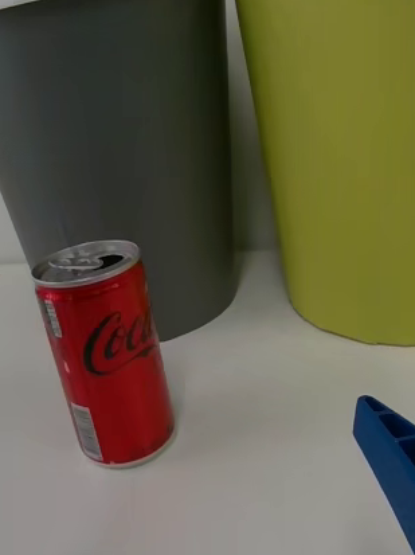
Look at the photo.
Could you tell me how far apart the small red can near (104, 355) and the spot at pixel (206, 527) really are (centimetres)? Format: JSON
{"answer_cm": 8.5}
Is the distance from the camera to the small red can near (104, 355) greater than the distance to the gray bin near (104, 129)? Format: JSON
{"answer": false}
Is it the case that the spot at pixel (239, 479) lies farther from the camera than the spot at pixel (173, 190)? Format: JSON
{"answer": false}
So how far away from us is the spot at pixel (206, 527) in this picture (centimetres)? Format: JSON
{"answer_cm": 22.6}
